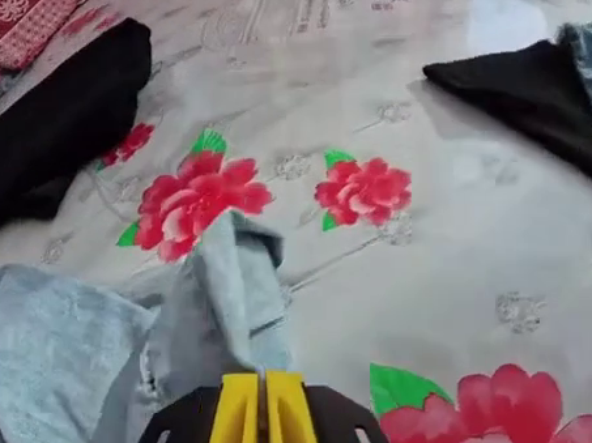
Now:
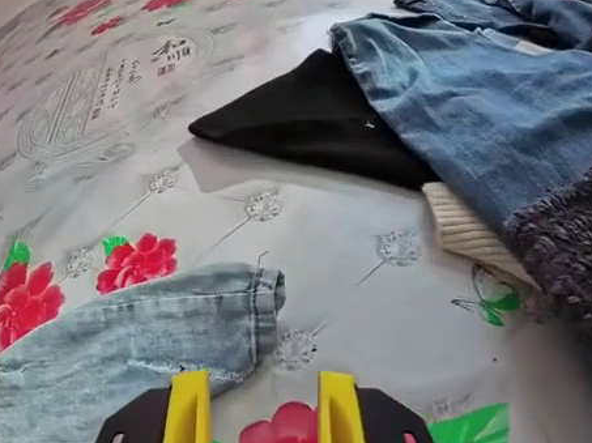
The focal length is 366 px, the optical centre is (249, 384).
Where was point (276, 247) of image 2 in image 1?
[508, 213]
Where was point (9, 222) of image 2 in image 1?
[197, 111]
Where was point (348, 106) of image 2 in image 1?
[577, 105]
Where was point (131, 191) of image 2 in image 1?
[355, 112]
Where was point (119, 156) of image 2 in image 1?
[337, 75]
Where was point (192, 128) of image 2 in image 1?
[426, 70]
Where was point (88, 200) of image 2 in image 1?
[301, 108]
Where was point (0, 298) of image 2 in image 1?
[183, 182]
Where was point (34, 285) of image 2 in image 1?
[232, 176]
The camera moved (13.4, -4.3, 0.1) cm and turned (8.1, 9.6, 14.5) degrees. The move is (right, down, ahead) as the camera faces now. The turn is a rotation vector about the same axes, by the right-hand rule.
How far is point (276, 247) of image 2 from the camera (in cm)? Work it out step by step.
In image 1: (508, 213)
Lens distortion: too large to triangulate
Depth by eye: about 34.2 cm
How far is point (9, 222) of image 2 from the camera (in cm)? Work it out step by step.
In image 1: (197, 111)
Lens distortion: too large to triangulate
Depth by eye: about 47.7 cm
